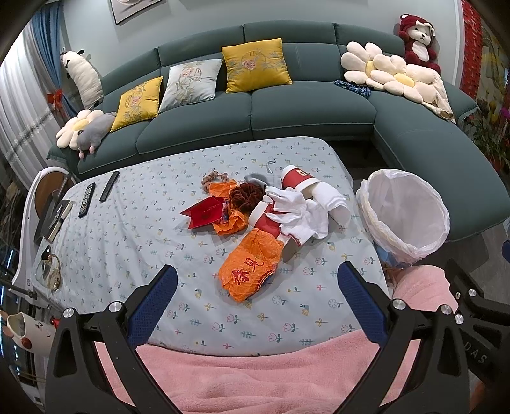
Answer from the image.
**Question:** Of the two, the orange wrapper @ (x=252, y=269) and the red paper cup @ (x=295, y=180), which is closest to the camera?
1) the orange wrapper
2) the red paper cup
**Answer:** 1

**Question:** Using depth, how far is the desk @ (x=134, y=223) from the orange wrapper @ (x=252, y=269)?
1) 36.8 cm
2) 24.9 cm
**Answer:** 1

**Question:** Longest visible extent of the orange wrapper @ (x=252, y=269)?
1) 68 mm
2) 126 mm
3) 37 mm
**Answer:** 2

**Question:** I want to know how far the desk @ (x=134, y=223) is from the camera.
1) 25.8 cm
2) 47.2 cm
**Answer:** 2

